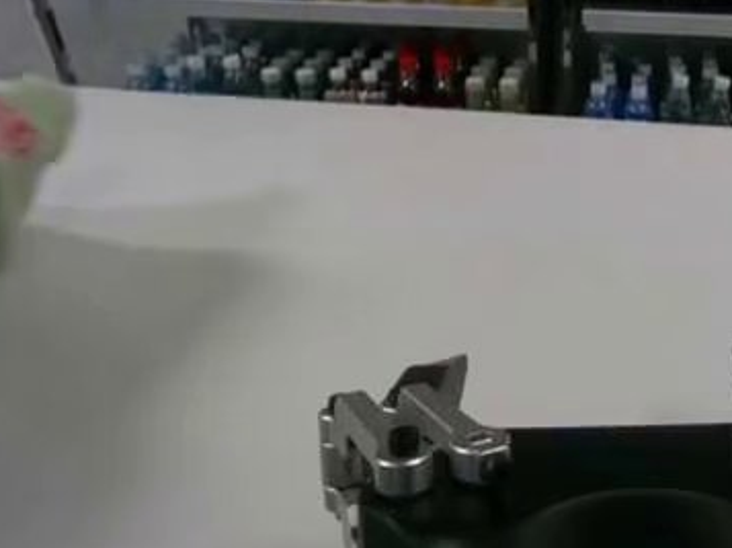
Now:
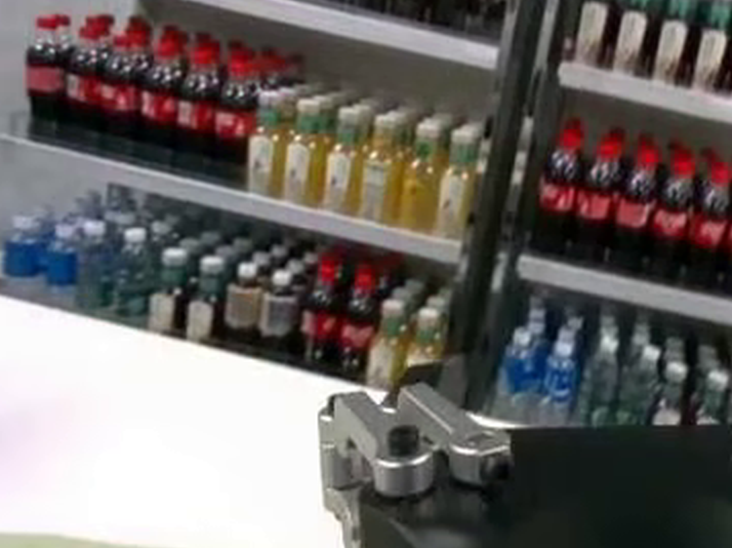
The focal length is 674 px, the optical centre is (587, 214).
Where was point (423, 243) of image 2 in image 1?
[490, 15]
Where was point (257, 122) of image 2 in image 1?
out of view
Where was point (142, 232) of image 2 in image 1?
[236, 59]
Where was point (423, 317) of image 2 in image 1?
[503, 86]
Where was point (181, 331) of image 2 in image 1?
hidden
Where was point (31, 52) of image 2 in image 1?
out of view
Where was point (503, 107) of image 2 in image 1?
out of view
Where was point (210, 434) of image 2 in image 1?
[380, 153]
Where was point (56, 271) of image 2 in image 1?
hidden
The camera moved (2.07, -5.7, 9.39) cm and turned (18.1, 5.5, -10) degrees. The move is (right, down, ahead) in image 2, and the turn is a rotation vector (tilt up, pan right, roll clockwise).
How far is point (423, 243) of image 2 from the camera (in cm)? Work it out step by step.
In image 1: (490, 15)
Lens distortion: small
Corrected for the turn = (490, 15) rotated by (-18.1, -5.5, 10) degrees = (446, 212)
Disparity in y = 212 - 243 = -31 px
Pixels from centre = 212 - 214 = -2 px
Depth = (focal length * move down - pixels from centre * move ahead) / disparity = (674 * (-5.7) - (-2) * 9.39) / (-31) = (-3841.8 - (-18.78)) / (-31) = -3823.02 / (-31) = 123.3 cm
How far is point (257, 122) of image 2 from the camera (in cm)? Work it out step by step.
In image 1: out of view, so can't triangulate
Depth by eye ≈ 124.3 cm
